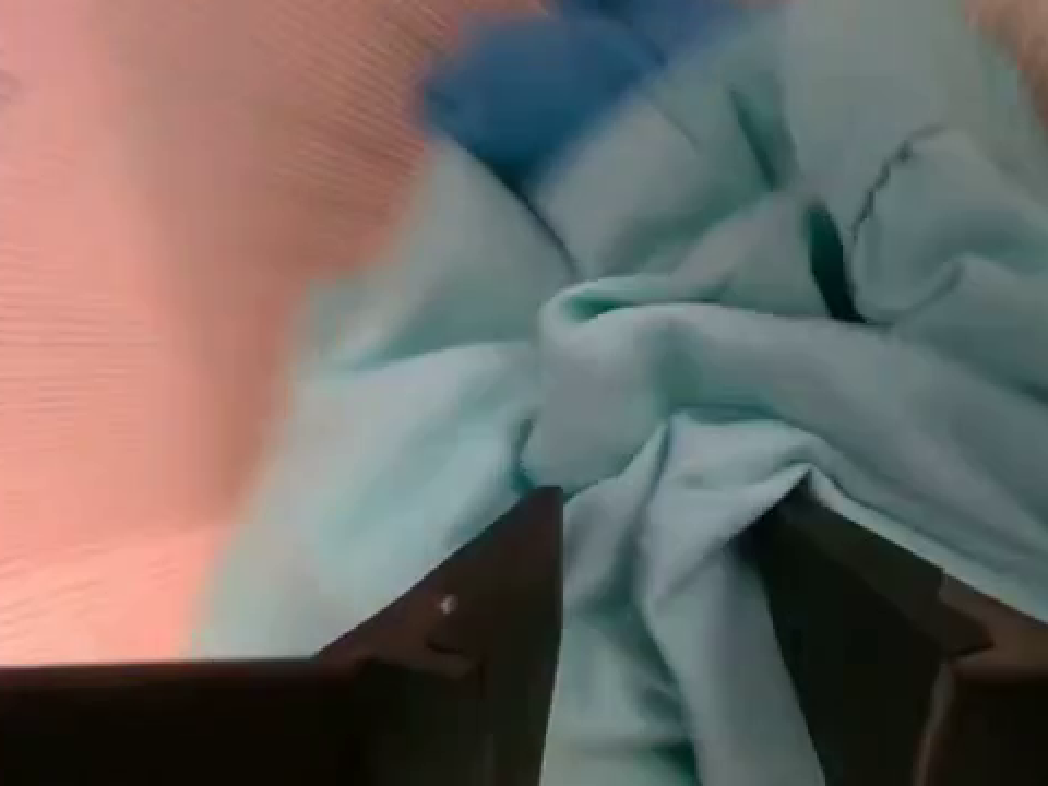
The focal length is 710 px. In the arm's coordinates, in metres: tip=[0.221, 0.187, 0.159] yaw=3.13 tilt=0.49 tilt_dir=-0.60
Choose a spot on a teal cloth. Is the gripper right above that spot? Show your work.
Teal cloth: at (653, 437)
Spot straight below the gripper: (675, 515)
Error right in the picture: about -0.005 m
Error up in the picture: about 0.011 m
Picture right, in the arm's axes = (cos(yaw), sin(yaw)) = (cos(3.13), sin(3.13)) = (-1.000, 0.012)
Picture up, in the arm's axes = (-sin(yaw), cos(yaw)) = (-0.012, -1.000)
Move = error right * picture right + error up * picture up = -0.005 * (-1.000, 0.012) + 0.011 * (-0.012, -1.000) = (0.005, -0.011) m
New position = tip + move = (0.221, 0.187) + (0.005, -0.011) = (0.226, 0.176) m
Length of the move = sqrt(0.005^2 + (-0.011)^2) = 0.012 m
Lined up (within 0.02 m)? 0.012 < 0.02, so yes
